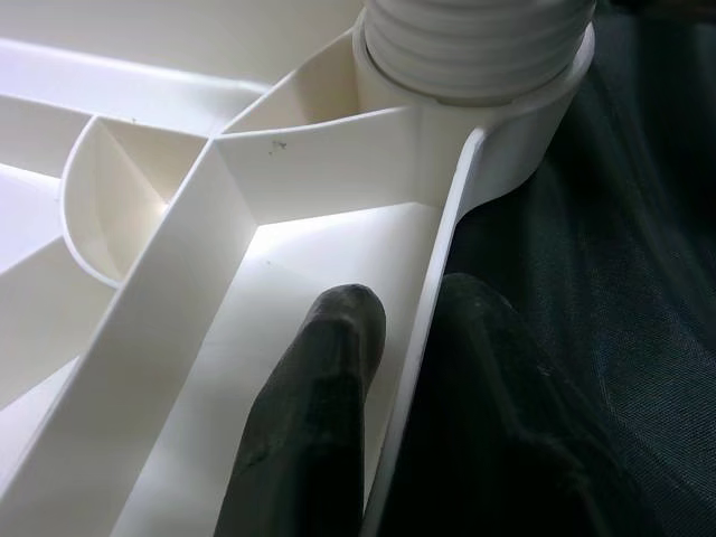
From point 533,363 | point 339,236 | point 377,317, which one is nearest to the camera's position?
point 533,363

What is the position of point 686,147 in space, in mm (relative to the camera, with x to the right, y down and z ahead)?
(103, -38, 143)

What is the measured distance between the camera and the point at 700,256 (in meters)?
0.123

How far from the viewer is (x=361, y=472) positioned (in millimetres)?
61

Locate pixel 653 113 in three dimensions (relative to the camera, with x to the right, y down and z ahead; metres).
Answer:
(0.098, -0.051, 0.151)

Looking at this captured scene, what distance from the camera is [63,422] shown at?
0.091 metres

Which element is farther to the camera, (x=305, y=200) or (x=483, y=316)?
(x=305, y=200)

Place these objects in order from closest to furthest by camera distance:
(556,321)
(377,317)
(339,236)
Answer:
(377,317), (556,321), (339,236)

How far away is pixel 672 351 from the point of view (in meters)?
0.111

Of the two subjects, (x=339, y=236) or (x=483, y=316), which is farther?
(x=339, y=236)

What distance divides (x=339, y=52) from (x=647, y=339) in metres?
0.113

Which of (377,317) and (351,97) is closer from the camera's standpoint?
(377,317)

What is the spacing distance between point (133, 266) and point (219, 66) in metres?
0.121

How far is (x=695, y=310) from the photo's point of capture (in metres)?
0.115

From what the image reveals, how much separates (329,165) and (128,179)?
0.219 feet

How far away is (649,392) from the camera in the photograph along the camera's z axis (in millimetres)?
107

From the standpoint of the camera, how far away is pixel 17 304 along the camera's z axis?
0.124m

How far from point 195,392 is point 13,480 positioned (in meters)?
0.047

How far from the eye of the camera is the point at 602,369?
0.111 m

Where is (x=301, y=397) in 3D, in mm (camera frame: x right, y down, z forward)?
(-8, 18, 62)

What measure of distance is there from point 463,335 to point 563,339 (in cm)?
5.7

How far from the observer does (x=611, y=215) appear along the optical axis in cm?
13.3

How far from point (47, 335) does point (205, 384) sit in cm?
4.9
